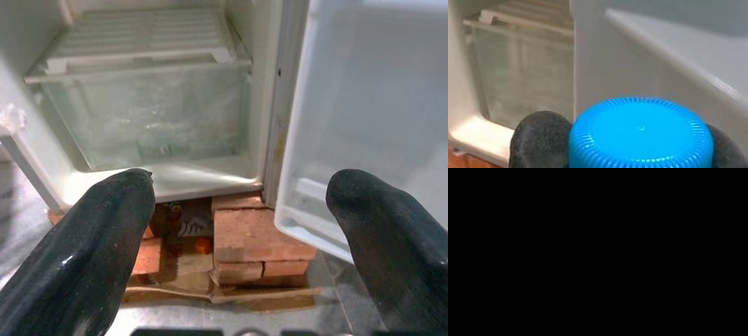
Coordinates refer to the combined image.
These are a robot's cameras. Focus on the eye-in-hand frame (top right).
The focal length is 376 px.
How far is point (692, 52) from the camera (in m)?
0.241
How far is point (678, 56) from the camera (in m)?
0.235
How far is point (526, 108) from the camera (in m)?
0.780
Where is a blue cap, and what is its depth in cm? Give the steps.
Location: (639, 149)
Edge pixels: (569, 167), (711, 167)
Apparent span = 711 − 569 = 142 px
Physical span ≈ 2.7 cm
Distance from the camera = focal length × physical span ÷ apparent span = 376 × 2.7 ÷ 142 = 7.1 cm
